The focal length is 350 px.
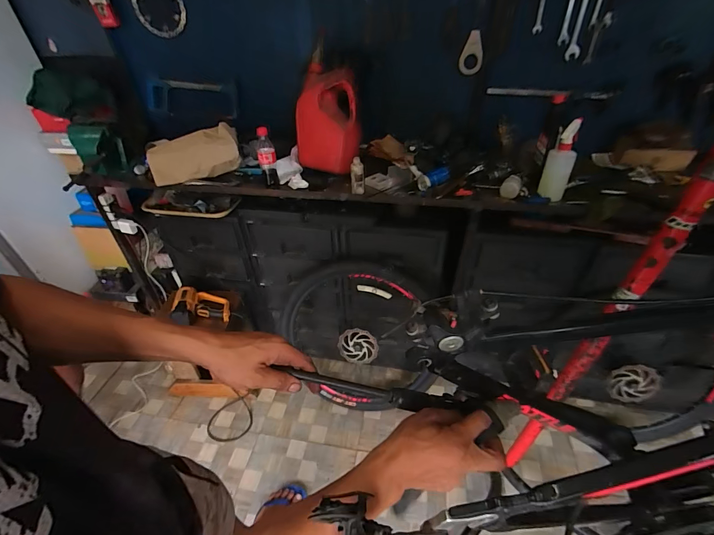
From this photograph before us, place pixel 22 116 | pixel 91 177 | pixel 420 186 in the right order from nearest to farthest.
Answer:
pixel 420 186 < pixel 91 177 < pixel 22 116

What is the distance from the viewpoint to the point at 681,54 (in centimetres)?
103.4

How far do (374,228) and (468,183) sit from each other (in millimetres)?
331

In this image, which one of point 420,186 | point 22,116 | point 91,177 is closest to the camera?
point 420,186

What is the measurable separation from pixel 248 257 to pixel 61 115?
896 millimetres

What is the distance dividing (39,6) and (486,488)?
2.242 meters

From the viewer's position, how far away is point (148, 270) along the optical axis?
156.2 cm

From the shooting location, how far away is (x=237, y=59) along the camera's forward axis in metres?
1.262

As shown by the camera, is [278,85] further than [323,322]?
No

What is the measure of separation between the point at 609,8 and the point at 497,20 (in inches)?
12.28

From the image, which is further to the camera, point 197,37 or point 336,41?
point 197,37

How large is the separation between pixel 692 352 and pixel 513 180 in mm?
829

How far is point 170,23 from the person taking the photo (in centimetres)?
120.3

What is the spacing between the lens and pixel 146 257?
5.076 feet

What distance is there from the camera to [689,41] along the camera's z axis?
101.1 cm

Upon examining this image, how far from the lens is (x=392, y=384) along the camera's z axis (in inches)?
61.53

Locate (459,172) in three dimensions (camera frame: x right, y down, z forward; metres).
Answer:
(0.326, -0.303, 1.104)

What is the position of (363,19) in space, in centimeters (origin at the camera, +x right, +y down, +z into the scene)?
(2.0, -72.8, 102.1)

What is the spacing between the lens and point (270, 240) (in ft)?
4.142

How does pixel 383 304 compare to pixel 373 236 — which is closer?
pixel 373 236

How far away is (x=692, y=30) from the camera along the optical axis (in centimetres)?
99.2

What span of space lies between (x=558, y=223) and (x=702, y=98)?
1.893 ft

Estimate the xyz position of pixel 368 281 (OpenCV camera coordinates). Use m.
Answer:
(0.042, 0.051, 1.237)
